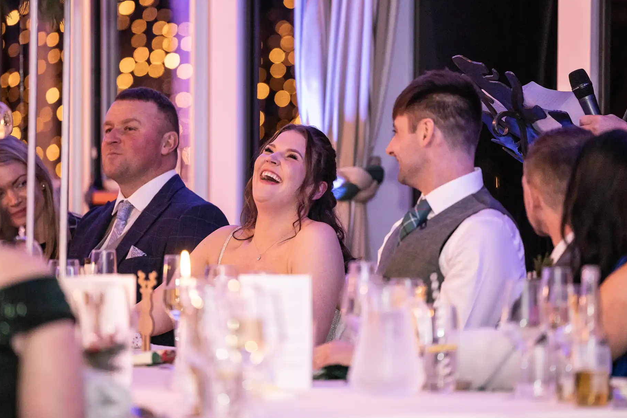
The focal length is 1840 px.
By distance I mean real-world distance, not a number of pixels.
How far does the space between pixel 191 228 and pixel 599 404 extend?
452 cm

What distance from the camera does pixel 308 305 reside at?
11.7ft

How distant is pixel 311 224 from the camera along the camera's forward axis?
663cm

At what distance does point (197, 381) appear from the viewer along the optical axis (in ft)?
9.71

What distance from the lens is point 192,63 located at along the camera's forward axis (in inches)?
468

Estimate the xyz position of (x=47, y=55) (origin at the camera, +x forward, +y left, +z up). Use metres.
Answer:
(13.91, 2.01, 1.16)

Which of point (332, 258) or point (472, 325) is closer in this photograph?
point (472, 325)

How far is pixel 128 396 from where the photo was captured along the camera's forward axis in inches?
114

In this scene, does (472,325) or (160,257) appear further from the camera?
(160,257)

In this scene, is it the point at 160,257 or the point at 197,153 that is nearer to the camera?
the point at 160,257

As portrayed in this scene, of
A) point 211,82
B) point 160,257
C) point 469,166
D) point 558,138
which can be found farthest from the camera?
point 211,82

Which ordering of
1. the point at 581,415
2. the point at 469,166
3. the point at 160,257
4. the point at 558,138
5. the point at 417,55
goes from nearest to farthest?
the point at 581,415 < the point at 558,138 < the point at 469,166 < the point at 160,257 < the point at 417,55

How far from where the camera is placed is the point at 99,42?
43.9 ft

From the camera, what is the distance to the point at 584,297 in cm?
336

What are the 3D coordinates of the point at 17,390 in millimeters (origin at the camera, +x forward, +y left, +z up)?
(2768, 446, -273)

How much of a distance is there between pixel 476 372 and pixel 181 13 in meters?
9.11

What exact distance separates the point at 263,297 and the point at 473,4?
21.8 ft

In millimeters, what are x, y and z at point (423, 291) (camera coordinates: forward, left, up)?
(3866, -231, -173)

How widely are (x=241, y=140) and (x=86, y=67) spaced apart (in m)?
2.05

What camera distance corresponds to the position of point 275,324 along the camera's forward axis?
10.0 ft

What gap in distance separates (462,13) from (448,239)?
416 cm

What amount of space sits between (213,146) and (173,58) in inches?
44.2

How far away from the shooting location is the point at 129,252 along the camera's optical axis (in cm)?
759
